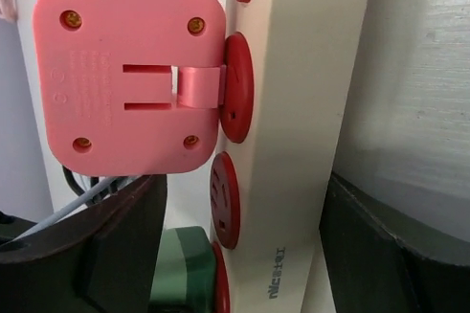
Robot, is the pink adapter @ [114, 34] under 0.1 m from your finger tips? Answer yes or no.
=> yes
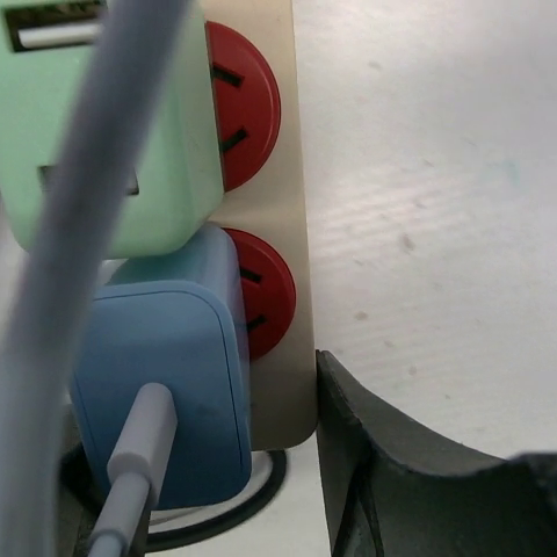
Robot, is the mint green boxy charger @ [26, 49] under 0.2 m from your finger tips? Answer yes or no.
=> yes
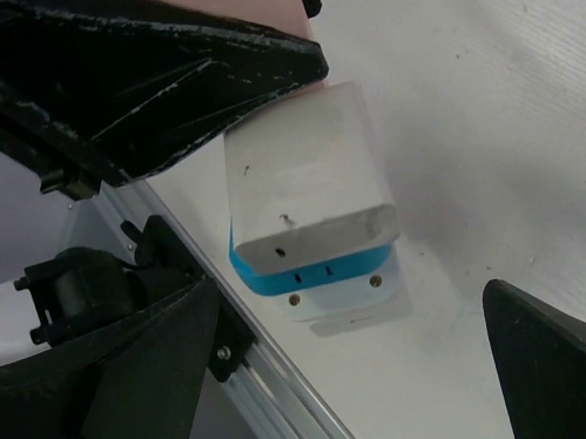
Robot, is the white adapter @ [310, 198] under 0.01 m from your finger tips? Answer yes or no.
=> no
